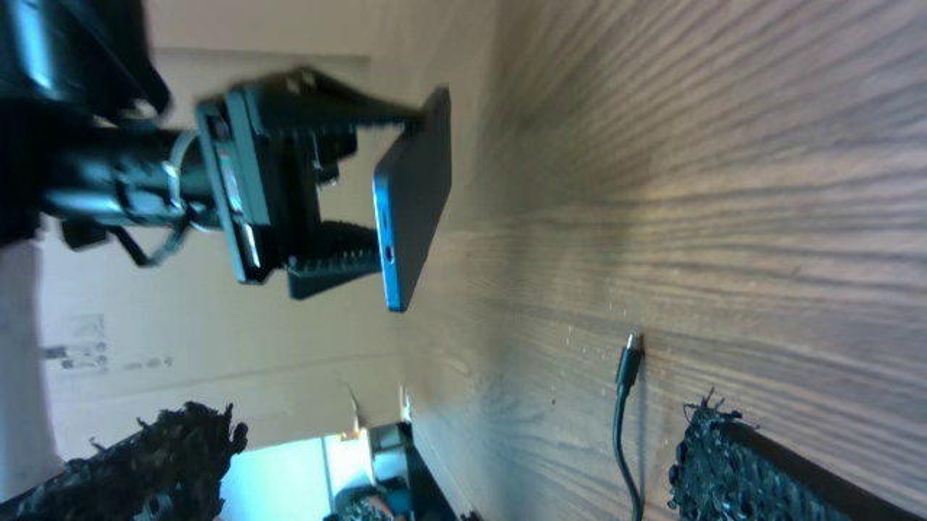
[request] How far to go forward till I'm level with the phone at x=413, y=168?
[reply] 15.4 centimeters.
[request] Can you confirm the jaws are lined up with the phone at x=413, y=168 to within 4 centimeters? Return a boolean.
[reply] True
